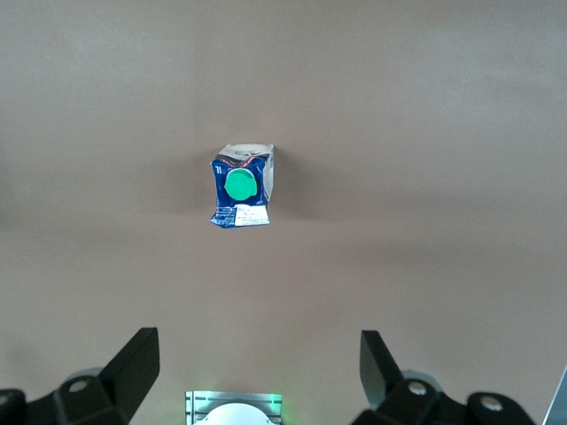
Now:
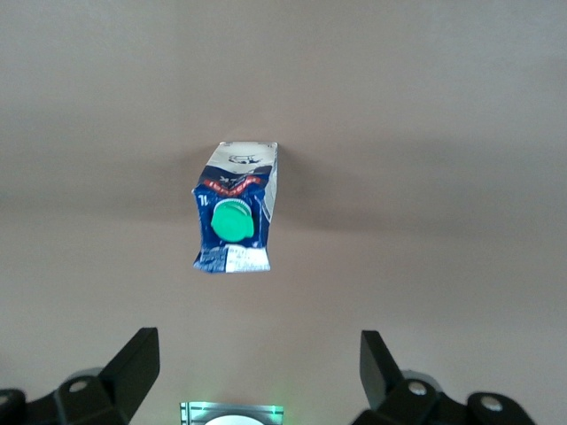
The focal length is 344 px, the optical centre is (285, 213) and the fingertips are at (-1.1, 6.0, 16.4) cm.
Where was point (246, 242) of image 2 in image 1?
[250, 201]
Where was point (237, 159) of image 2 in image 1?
[242, 153]
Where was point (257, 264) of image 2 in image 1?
[259, 218]
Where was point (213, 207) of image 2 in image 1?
[226, 175]
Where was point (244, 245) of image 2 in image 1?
[250, 204]
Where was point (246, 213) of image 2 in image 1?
[251, 177]
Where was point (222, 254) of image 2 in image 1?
[232, 213]
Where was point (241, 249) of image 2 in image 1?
[247, 207]
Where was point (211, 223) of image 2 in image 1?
[224, 186]
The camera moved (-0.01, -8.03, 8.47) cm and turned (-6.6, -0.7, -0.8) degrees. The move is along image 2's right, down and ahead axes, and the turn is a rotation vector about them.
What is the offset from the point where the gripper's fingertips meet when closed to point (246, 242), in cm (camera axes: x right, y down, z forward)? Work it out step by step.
In image 1: (250, 201)
Lens distortion: small
With the camera's turn undone = (250, 201) rotated by (6.6, 0.7, 0.8) degrees = (254, 161)
Shift in y = 161 − 242 = -81 px
Pixels from centre = 161 − 213 = -52 px
Depth = (focal length × move down − pixels from centre × move ahead) / shift = (344 × (-8.03) − (-52) × 8.47) / (-81) = (-2762.32 − (-440.44)) / (-81) = -2321.88 / (-81) = 28.7 cm
Right of the camera = (x − centre x) × depth / focal length = (246 − 285) × 28.7 / 344 = -3.3 cm
Down from the camera = (y − centre y) × depth / focal length = (242 − 213) × 28.7 / 344 = 2.4 cm
From the fingertips = (right, down, depth) − fingertips = (-3.3, 2.4, 28.7) − (-1.1, 6.0, 16.4) = (-2.2, -3.6, 12.3) cm
Between the fingers? no
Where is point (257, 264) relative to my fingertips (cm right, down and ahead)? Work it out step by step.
In image 1: (259, 218)
Lens distortion: small
With the camera's turn undone = (259, 218) rotated by (6.6, 0.7, 0.8) degrees = (263, 178)
Shift in y = 178 − 264 = -86 px
Pixels from centre = 178 − 213 = -35 px
Depth = (focal length × move down − pixels from centre × move ahead) / shift = (344 × (-8.03) − (-35) × 8.47) / (-86) = (-2762.32 − (-296.45)) / (-86) = -2465.87 / (-86) = 28.7 cm
Right of the camera = (x − centre x) × depth / focal length = (257 − 285) × 28.7 / 344 = -2.3 cm
Down from the camera = (y − centre y) × depth / focal length = (264 − 213) × 28.7 / 344 = 4.3 cm
From the fingertips = (right, down, depth) − fingertips = (-2.3, 4.3, 28.7) − (-1.1, 6.0, 16.4) = (-1.2, -1.7, 12.3) cm
Between the fingers? no
